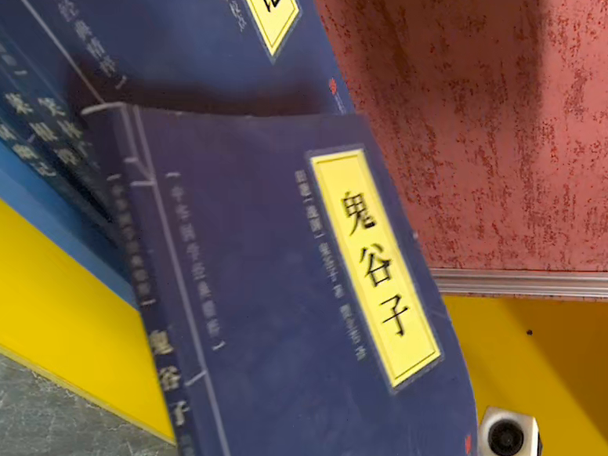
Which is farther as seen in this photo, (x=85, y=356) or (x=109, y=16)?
(x=85, y=356)

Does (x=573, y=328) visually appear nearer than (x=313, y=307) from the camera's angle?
No

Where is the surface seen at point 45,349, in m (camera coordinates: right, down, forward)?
(-0.143, 0.066, 0.339)

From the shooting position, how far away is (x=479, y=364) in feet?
1.635

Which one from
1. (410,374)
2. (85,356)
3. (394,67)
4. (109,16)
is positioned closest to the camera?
(109,16)

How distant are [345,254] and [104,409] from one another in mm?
260

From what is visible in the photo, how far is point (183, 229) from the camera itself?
0.506 ft

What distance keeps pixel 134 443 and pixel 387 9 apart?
1.429 ft

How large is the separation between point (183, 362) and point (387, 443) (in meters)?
0.085

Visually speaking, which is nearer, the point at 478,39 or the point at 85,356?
the point at 85,356

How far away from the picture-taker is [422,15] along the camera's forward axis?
1.766ft

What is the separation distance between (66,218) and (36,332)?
176 mm

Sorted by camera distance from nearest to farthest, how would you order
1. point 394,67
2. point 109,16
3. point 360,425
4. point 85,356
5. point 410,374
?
point 109,16 → point 360,425 → point 410,374 → point 85,356 → point 394,67

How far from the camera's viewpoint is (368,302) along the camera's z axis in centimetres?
20.2

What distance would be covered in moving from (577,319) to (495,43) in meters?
0.282

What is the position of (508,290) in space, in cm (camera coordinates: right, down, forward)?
(39.0, 11.1, 94.8)

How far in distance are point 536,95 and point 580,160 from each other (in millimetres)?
132

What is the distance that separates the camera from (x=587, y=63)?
0.520 m

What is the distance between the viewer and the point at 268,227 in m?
0.178

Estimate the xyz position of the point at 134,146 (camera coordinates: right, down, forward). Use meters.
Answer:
(-0.042, -0.020, 0.150)

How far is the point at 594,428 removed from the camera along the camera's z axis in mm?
424

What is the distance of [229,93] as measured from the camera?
205 mm

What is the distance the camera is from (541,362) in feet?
1.558
